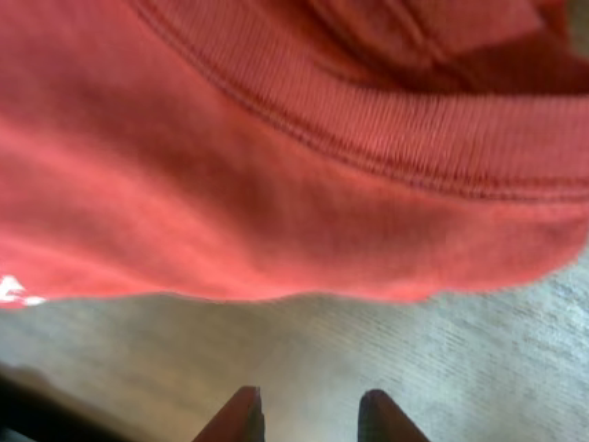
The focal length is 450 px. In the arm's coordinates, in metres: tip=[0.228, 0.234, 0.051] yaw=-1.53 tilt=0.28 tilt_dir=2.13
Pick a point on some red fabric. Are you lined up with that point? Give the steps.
Red fabric: at (208, 149)
Where the gripper would land: (357, 254)
Error right in the image ~ -0.040 m
Error up in the image ~ 0.038 m
Image right, in the arm's axes = (cos(yaw), sin(yaw)) = (cos(-1.53), sin(-1.53)) = (0.041, -0.999)
Image up, in the arm's axes = (-sin(yaw), cos(yaw)) = (0.999, 0.041)
Move = error right * image right + error up * image up = -0.040 * (0.041, -0.999) + 0.038 * (0.999, 0.041) = (0.036, 0.042) m
Goal = tip + move = (0.228, 0.234) + (0.036, 0.042) = (0.264, 0.276) m
Length of the move = sqrt(0.036**2 + 0.042**2) = 0.055 m
Lined up (within 0.02 m)? 0.055 >= 0.02, so no
